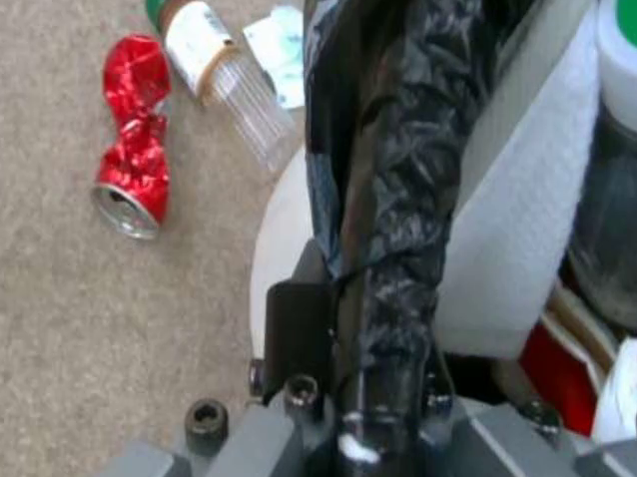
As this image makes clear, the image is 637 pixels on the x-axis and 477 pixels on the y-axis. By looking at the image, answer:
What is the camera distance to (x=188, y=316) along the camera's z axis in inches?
14.75

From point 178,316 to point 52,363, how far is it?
91mm

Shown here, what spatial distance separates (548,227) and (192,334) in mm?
298

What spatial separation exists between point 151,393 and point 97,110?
0.641ft

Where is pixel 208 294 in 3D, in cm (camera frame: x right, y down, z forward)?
(-8.9, 3.4, 39.0)

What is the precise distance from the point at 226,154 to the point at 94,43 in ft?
0.464

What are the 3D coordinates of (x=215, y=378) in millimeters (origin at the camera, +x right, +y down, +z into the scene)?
(-79, 80, 364)

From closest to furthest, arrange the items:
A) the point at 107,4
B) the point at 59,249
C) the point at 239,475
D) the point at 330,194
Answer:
1. the point at 239,475
2. the point at 330,194
3. the point at 59,249
4. the point at 107,4

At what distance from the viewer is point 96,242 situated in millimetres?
367

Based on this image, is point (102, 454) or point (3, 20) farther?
point (3, 20)

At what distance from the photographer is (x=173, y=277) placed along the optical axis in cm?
38.3

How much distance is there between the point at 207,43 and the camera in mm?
422

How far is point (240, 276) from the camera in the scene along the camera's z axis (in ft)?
1.337

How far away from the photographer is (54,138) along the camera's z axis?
15.25 inches

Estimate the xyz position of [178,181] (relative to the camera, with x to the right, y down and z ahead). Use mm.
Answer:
(-122, -37, 420)

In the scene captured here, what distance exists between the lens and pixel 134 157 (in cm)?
35.1

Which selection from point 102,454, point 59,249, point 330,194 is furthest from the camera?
point 59,249

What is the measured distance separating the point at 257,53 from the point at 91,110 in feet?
0.581

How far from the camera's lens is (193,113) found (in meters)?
0.456

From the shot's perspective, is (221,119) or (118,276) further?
(221,119)

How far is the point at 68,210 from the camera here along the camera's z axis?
1.208ft

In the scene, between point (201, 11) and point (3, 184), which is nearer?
point (3, 184)

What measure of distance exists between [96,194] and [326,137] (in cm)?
30.4
